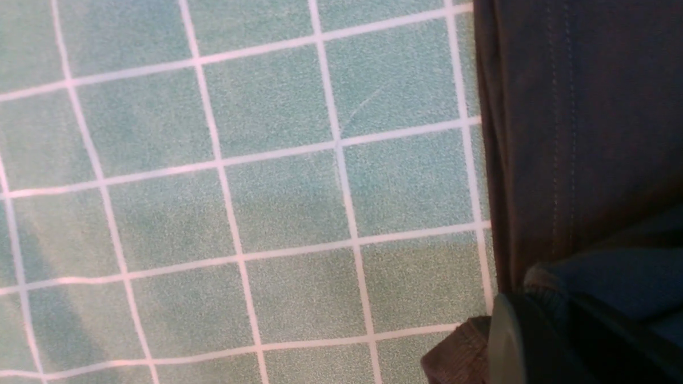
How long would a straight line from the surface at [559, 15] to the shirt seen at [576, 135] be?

roughly 0.040m

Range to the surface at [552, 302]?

roughly 0.108m

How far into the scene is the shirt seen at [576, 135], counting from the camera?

roughly 0.175m

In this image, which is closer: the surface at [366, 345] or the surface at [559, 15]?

the surface at [559, 15]

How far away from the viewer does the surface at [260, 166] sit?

roughly 0.196m

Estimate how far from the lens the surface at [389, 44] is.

roughly 0.183m

